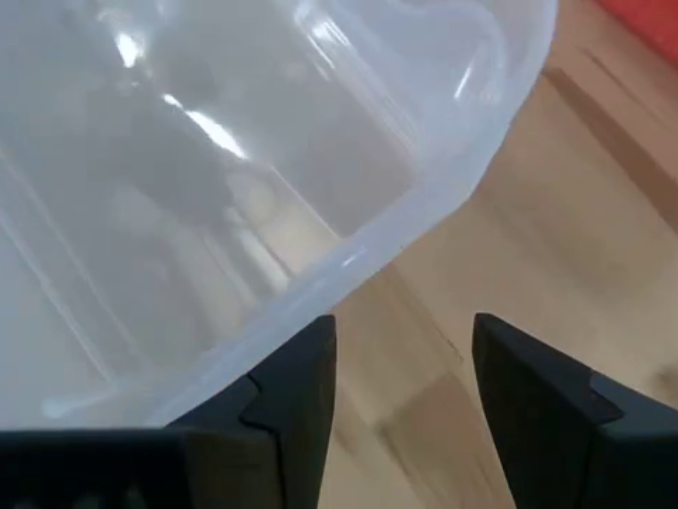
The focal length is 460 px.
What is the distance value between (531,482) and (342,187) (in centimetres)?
12.4

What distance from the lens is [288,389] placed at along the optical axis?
2.73 inches

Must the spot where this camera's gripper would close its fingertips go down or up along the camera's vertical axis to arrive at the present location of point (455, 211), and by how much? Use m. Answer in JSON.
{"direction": "up", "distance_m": 0.035}

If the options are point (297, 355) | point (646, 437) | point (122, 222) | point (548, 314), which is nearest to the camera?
point (646, 437)

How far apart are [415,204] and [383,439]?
8.8 centimetres

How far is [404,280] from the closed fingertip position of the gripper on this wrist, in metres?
0.065

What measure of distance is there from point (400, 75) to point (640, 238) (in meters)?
0.108

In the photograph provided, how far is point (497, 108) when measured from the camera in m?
0.172

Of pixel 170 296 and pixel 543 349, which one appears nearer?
pixel 543 349

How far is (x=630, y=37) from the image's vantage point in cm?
16.7

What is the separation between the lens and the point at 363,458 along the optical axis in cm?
17.0

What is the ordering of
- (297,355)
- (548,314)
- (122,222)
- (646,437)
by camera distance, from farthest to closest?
(122,222) → (548,314) → (297,355) → (646,437)

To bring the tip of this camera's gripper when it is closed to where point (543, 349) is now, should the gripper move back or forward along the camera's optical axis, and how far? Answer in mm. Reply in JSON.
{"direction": "back", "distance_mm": 25}

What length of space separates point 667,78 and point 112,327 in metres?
0.231

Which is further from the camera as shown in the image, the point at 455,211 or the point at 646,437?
the point at 455,211

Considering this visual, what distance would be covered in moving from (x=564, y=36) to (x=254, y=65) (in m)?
0.120

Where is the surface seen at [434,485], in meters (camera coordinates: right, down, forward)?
(0.035, 0.084, 0.165)

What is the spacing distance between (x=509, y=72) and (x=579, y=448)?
150mm

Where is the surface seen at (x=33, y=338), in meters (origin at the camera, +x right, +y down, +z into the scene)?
(-0.121, 0.033, 0.187)

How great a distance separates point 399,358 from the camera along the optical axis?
17.1 cm

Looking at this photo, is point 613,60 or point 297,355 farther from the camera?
point 613,60

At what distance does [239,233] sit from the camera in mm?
181

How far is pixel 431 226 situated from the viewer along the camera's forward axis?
0.172 metres

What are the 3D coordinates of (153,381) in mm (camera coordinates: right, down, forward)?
(-71, 49, 180)

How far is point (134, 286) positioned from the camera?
0.603ft

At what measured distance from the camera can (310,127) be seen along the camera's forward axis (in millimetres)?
181

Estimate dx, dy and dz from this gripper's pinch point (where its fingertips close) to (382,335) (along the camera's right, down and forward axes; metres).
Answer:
(0.000, 0.011, 0.064)
